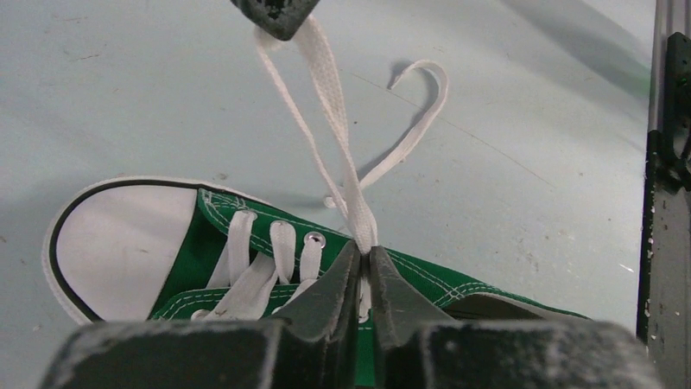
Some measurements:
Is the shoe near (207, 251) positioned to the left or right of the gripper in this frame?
My answer: left.

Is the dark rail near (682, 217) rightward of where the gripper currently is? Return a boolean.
True

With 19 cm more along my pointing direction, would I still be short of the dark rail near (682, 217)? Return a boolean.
False

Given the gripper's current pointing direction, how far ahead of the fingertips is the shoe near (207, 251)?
0.9 cm more.

